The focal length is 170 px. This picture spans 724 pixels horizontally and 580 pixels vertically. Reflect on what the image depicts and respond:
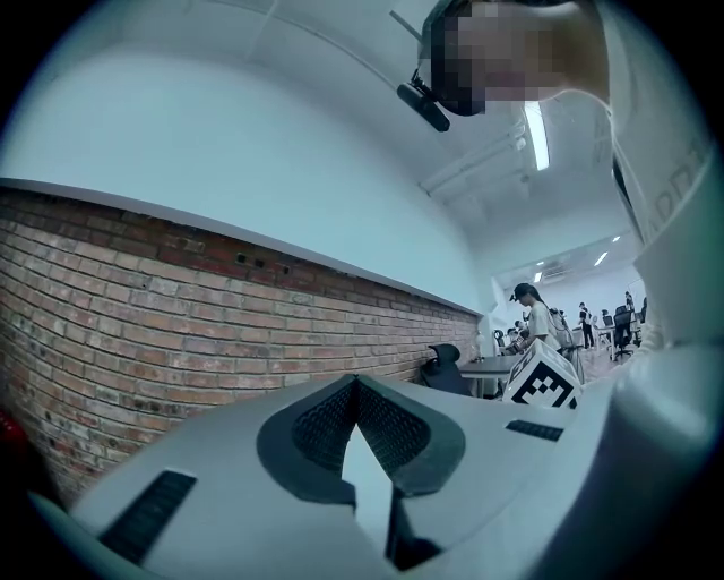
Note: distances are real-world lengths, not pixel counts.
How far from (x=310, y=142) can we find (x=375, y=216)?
2.092ft

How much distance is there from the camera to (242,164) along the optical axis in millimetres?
548

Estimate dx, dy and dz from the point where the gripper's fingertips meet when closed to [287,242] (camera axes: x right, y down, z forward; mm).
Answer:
(-299, -239, 524)

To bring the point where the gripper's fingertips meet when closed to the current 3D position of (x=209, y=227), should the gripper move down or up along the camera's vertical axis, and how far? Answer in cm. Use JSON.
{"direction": "up", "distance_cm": 28.4}

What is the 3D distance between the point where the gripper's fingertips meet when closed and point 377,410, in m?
0.030

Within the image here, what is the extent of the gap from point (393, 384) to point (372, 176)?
145.2cm

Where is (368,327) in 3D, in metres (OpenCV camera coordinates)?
(0.041, 0.224, 0.981)

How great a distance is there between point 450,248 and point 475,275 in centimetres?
121.9

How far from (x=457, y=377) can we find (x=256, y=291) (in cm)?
152.7

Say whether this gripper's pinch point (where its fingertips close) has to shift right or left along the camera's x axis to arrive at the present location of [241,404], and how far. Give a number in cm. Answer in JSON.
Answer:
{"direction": "left", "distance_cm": 6.6}

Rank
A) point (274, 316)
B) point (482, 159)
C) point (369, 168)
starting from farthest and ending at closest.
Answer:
point (482, 159) > point (369, 168) > point (274, 316)

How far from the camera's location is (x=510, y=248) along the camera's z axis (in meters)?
2.490

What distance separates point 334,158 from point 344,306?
3.138 feet

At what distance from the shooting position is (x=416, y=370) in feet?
3.928

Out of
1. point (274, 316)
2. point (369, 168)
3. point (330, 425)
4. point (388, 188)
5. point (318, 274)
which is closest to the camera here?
point (330, 425)

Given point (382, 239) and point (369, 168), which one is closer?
point (382, 239)

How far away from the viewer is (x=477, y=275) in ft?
9.303

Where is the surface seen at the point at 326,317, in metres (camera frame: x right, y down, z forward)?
(-0.171, 0.138, 0.822)

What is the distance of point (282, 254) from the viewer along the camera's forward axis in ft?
2.407

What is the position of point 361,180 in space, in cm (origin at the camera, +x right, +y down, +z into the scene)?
(0.1, -76.4, 107.6)

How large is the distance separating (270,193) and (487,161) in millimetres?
2367

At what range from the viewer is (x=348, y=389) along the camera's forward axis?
9.6cm

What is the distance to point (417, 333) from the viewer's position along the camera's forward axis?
1.312m

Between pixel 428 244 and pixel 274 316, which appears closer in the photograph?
pixel 274 316

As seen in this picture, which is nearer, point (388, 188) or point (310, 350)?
point (310, 350)

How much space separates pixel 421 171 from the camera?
6.647 ft

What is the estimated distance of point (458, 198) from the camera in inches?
94.82
